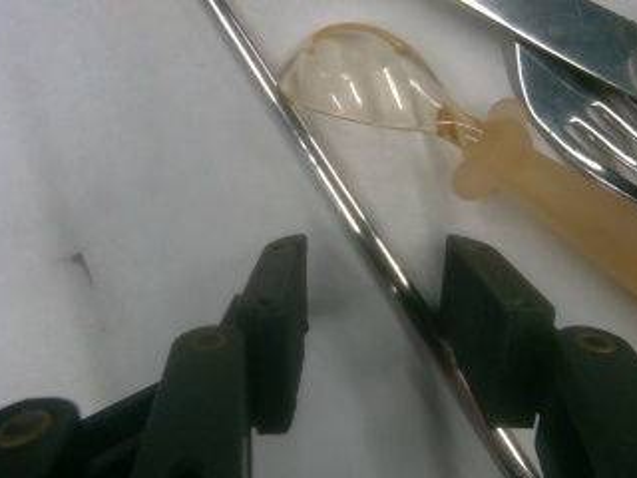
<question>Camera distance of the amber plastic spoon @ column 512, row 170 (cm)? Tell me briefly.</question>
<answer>About 9.3 cm from the camera.</answer>
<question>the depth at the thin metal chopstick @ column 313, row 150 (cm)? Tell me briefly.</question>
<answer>Somewhere near 11.0 cm.</answer>
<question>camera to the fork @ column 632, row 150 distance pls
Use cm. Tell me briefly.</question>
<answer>Roughly 9.9 cm from the viewpoint.</answer>
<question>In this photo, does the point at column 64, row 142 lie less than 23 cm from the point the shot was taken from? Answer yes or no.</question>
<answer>yes</answer>
